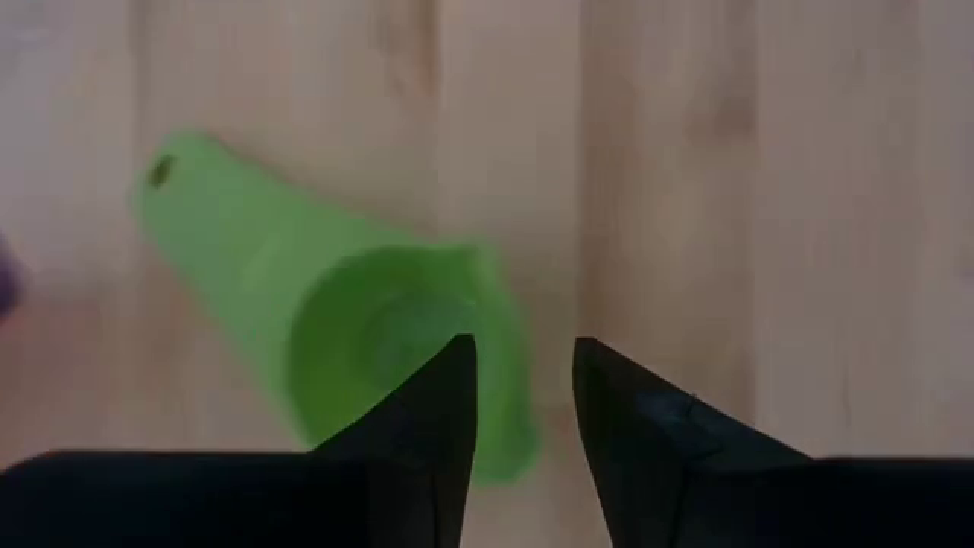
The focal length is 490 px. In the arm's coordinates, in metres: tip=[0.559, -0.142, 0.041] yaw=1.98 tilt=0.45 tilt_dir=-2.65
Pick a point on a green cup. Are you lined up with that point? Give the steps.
Green cup: at (366, 335)
Going straight down, the gripper lands at: (530, 356)
Offset right in the image: about -0.048 m
Offset up in the image: about 0.005 m
Image right, in the arm's axes = (cos(yaw), sin(yaw)) = (cos(1.98), sin(1.98)) = (-0.398, 0.917)
Image up, in the arm's axes = (-sin(yaw), cos(yaw)) = (-0.917, -0.398)
Move = offset right * image right + offset up * image up = -0.048 * (-0.398, 0.917) + 0.005 * (-0.917, -0.398) = (0.015, -0.046) m
Target = tip + move = (0.559, -0.142) + (0.015, -0.046) = (0.574, -0.188) m
Distance to move = sqrt(0.015^2 + (-0.046)^2) = 0.048 m
Lined up (within 0.02 m)? 0.048 >= 0.02, so no
